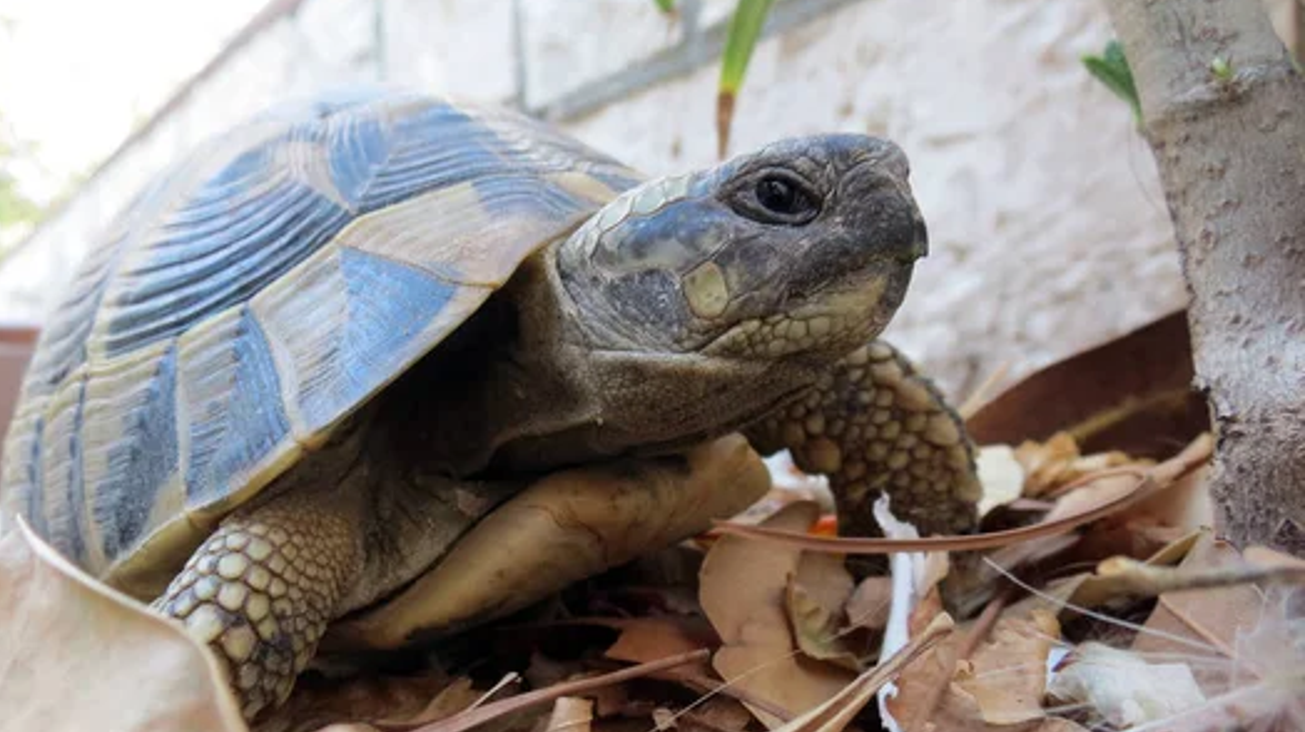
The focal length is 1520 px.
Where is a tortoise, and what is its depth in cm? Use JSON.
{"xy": [459, 372], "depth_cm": 26.8}
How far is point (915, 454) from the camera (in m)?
0.28
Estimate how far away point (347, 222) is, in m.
0.26
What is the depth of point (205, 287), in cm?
27.1
